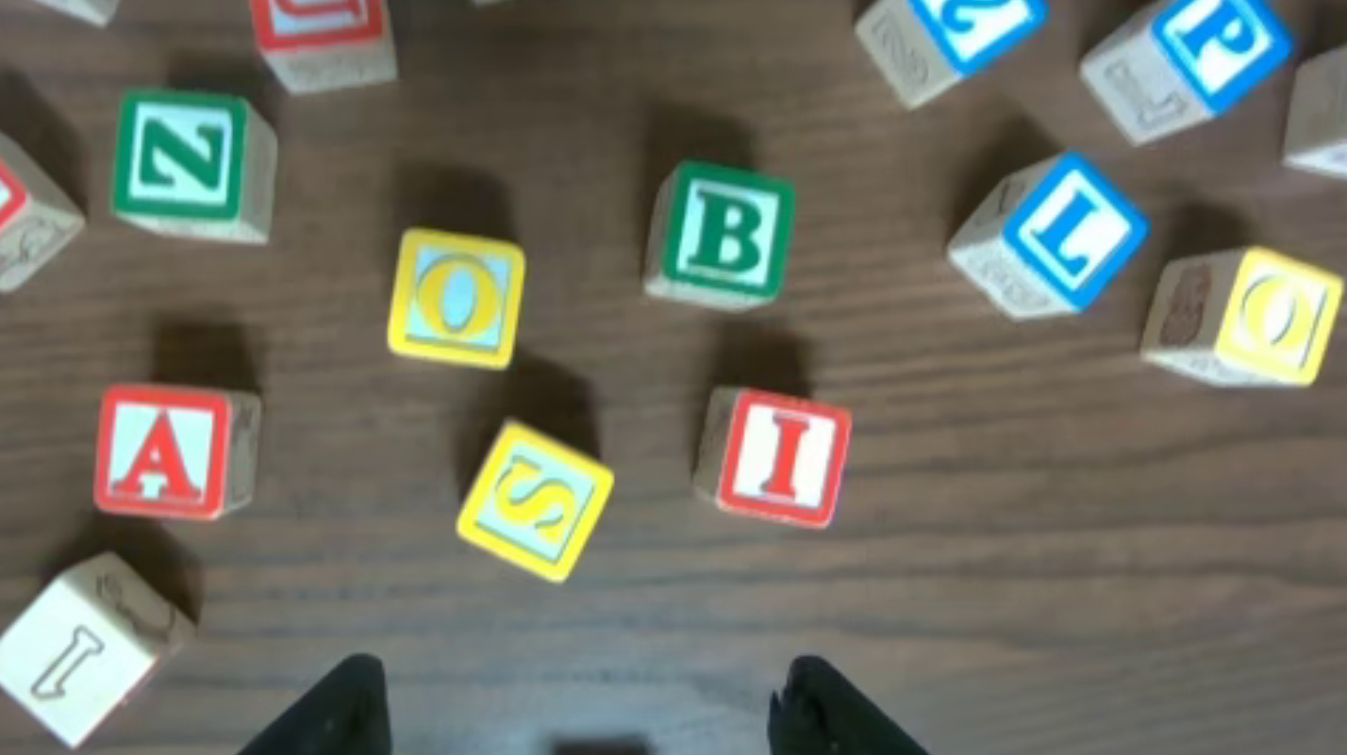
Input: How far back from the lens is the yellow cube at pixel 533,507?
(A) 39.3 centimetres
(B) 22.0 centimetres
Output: B
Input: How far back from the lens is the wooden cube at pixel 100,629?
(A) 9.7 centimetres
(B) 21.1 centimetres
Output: B
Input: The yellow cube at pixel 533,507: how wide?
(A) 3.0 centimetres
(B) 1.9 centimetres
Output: A
